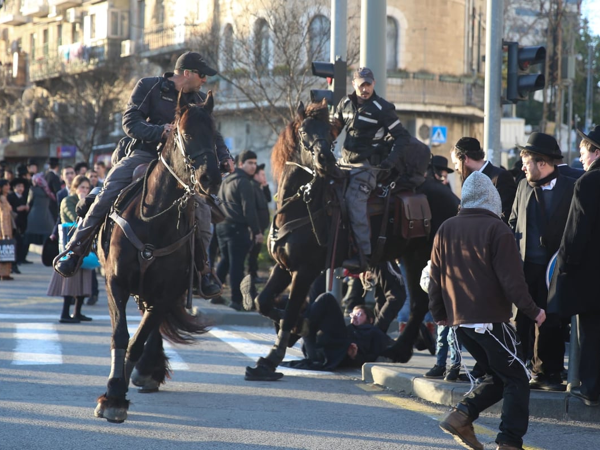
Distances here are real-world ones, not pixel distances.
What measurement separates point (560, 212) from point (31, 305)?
15.6 metres

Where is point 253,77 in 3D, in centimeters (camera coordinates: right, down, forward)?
(-115, -365, 4735)

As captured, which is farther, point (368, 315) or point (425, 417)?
point (368, 315)

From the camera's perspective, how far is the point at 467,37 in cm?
7346

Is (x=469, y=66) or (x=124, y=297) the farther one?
(x=469, y=66)

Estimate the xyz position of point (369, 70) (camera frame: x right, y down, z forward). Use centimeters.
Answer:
(69, -155, 1907)

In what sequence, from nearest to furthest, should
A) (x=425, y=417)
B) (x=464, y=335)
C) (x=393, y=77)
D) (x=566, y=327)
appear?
(x=464, y=335) → (x=425, y=417) → (x=566, y=327) → (x=393, y=77)

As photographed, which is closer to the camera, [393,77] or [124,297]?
[124,297]

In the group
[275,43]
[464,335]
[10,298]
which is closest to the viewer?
[464,335]

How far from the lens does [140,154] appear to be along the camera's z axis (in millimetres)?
16180

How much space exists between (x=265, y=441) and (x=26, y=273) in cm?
2826

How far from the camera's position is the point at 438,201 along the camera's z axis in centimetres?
1991

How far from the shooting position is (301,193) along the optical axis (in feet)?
59.4

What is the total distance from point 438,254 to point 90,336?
435 inches

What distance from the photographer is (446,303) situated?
12440 mm

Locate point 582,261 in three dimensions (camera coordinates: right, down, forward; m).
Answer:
(2.08, 0.27, 14.06)

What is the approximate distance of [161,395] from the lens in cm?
1616

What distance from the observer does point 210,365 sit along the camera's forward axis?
63.5 ft

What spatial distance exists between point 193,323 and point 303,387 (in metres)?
1.22

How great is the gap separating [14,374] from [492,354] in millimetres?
6672

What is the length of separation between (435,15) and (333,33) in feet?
149

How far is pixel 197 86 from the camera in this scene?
16302mm

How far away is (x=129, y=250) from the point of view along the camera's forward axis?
583 inches
